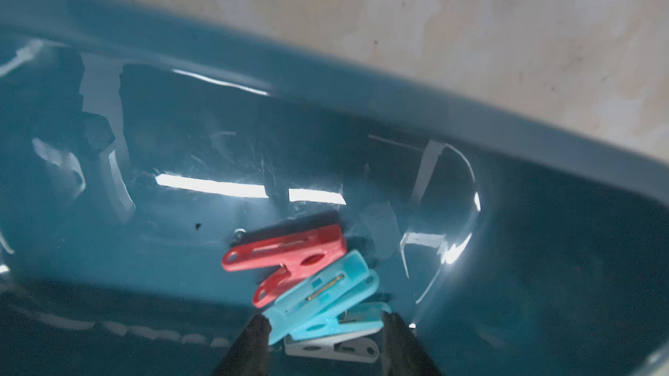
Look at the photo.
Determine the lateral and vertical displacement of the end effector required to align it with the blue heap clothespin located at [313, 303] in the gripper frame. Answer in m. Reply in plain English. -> The in-plane displacement from the gripper axis to the blue heap clothespin located at [313, 303] amounts to 0.008 m left and 0.023 m down.
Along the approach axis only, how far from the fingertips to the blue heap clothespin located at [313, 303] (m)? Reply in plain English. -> The blue heap clothespin located at [313, 303] is 0.022 m ahead.
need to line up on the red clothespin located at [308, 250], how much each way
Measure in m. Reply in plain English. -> Shift 0.010 m left and 0.006 m up.
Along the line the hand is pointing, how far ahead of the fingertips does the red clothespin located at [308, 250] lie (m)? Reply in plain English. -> The red clothespin located at [308, 250]: 0.025 m.
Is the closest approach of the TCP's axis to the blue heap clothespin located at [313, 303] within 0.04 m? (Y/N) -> Y
